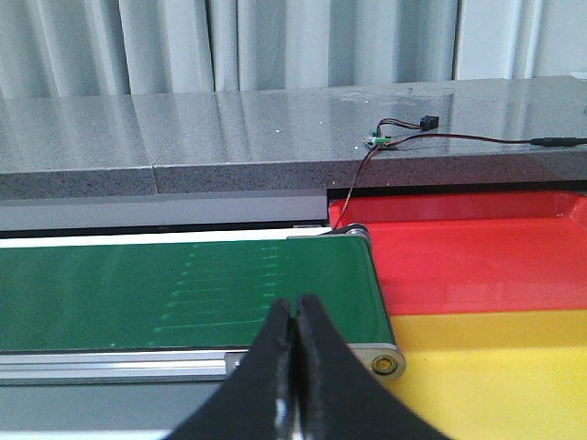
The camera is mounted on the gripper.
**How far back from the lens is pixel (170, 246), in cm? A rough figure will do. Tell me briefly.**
The range from the camera to pixel (170, 246) is 42 centimetres.

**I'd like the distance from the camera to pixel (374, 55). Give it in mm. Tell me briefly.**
From the lens, pixel (374, 55) is about 1177 millimetres away.

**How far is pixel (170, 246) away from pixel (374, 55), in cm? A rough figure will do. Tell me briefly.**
Straight-line distance, pixel (170, 246) to pixel (374, 55): 93 centimetres.

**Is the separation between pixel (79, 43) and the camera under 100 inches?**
Yes

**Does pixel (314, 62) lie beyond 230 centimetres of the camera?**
No

